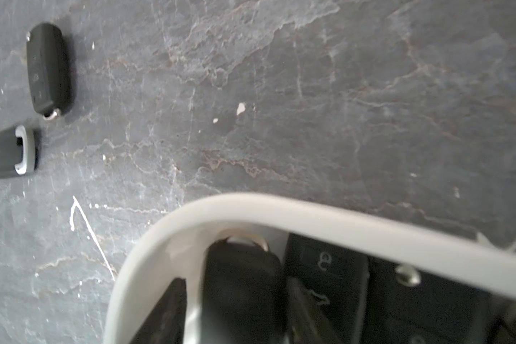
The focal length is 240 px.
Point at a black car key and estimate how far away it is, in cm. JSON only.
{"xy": [46, 53], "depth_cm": 18.0}
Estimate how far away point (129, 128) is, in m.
0.163
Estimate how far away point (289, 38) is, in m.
0.115
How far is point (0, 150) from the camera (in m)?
0.213
